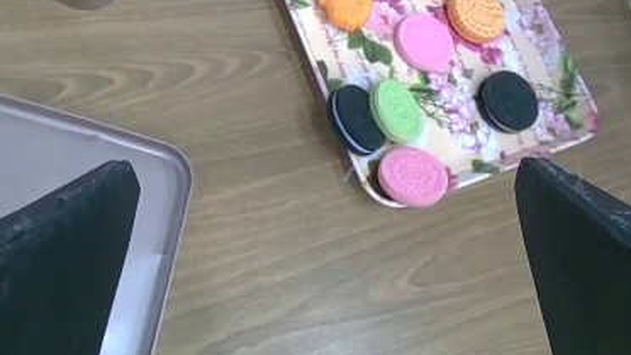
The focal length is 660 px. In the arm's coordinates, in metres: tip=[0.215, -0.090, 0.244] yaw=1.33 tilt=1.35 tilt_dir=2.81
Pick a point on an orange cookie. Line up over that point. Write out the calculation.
Orange cookie: pixel (479, 16)
Spot straight below the gripper: (173, 316)
Error right in the image ≈ 0.205 m
Error up in the image ≈ 0.223 m
Image right, in the arm's axes = (cos(yaw), sin(yaw)) = (cos(1.33), sin(1.33)) = (0.238, 0.971)
Image up, in the arm's axes = (-sin(yaw), cos(yaw)) = (-0.971, 0.238)
Move = error right × image right + error up × image up = 0.205 × (0.238, 0.971) + 0.223 × (-0.971, 0.238) = (-0.168, 0.252) m
Goal = tip + move = (0.215, -0.090) + (-0.168, 0.252) = (0.047, 0.162) m
Length of the move = √((-0.168)² + 0.252²) = 0.303 m
Lined up already (within 0.02 m)? 0.303 ≥ 0.02, so no
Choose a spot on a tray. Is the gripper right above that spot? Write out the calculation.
Tray: pixel (474, 152)
Spot straight below the gripper: (173, 316)
Error right in the image ≈ 0.197 m
Error up in the image ≈ 0.119 m
Image right, in the arm's axes = (cos(yaw), sin(yaw)) = (cos(1.33), sin(1.33)) = (0.238, 0.971)
Image up, in the arm's axes = (-sin(yaw), cos(yaw)) = (-0.971, 0.238)
Move = error right × image right + error up × image up = 0.197 × (0.238, 0.971) + 0.119 × (-0.971, 0.238) = (-0.069, 0.220) m
Goal = tip + move = (0.215, -0.090) + (-0.069, 0.220) = (0.146, 0.130) m
Length of the move = √((-0.069)² + 0.220²) = 0.231 m
Lined up (within 0.02 m)? 0.231 ≥ 0.02, so no
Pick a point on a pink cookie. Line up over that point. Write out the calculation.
Pink cookie: pixel (414, 180)
Spot straight below the gripper: (173, 316)
Error right in the image ≈ 0.140 m
Error up in the image ≈ 0.085 m
Image right, in the arm's axes = (cos(yaw), sin(yaw)) = (cos(1.33), sin(1.33)) = (0.238, 0.971)
Image up, in the arm's axes = (-sin(yaw), cos(yaw)) = (-0.971, 0.238)
Move = error right × image right + error up × image up = 0.140 × (0.238, 0.971) + 0.085 × (-0.971, 0.238) = (-0.049, 0.156) m
Goal = tip + move = (0.215, -0.090) + (-0.049, 0.156) = (0.166, 0.066) m
Length of the move = √((-0.049)² + 0.156²) = 0.164 m
Lined up already (within 0.02 m)? 0.164 ≥ 0.02, so no
